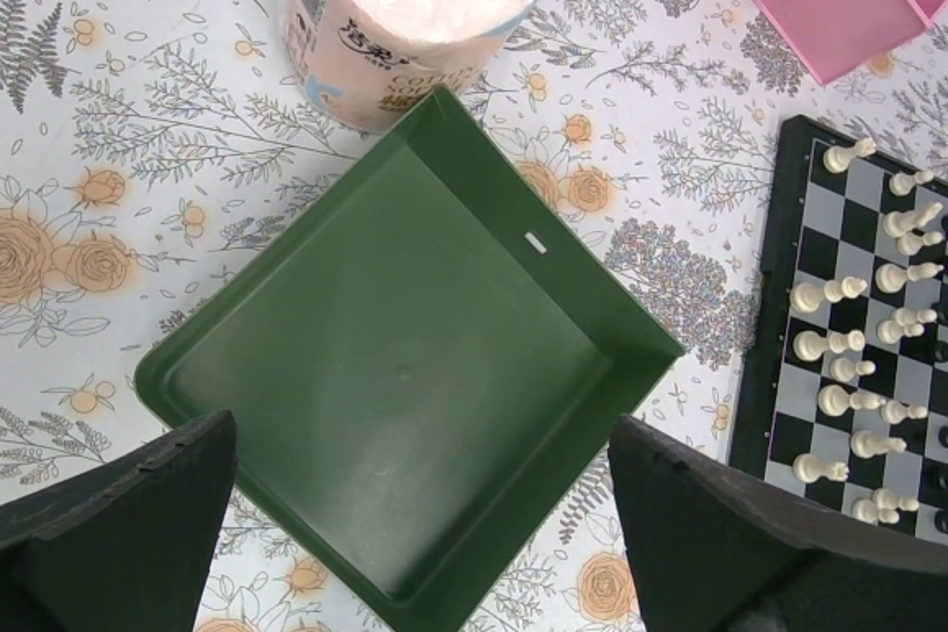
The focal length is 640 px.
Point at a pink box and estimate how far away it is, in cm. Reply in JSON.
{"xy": [844, 2], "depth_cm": 41.0}
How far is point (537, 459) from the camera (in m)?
0.359
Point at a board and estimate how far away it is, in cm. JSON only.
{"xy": [826, 234], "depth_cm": 42.4}
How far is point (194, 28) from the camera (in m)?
0.337
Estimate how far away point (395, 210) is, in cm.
35.5
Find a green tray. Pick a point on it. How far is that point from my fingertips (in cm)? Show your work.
Where the fingertips would meet: pixel (418, 426), depth ≈ 14.9 cm
Green tray: pixel (426, 357), depth ≈ 35.3 cm
Ahead = object depth − fingertip depth = 35.3 − 14.9 = 20.4 cm
Right of the fingertips ≈ 0.2 cm
Down from the fingertips ≈ -1.1 cm
Total distance = √(ahead² + right² + down²) = √(20.4² + 0.2² + (-1.1)²) = 20.4 cm
